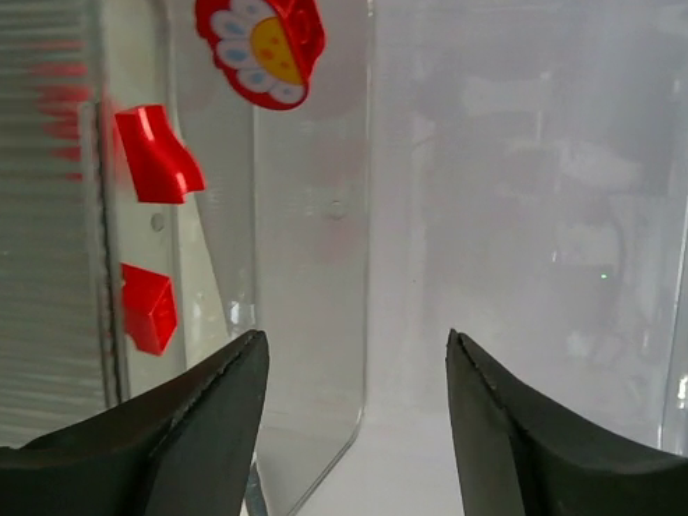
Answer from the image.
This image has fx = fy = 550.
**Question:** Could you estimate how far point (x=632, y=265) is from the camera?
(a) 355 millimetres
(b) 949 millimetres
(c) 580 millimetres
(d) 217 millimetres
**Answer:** (a)

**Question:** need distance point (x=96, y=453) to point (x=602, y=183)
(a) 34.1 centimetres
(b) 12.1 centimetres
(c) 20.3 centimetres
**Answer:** (a)

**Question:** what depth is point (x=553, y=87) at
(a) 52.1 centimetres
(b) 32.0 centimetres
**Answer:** (b)

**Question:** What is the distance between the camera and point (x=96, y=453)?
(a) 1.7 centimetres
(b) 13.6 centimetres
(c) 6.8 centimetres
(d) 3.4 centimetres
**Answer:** (c)

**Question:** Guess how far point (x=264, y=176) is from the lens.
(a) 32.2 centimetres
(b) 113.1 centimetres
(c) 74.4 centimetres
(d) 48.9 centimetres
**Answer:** (a)

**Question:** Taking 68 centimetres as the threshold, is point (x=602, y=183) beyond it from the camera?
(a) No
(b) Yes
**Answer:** (a)

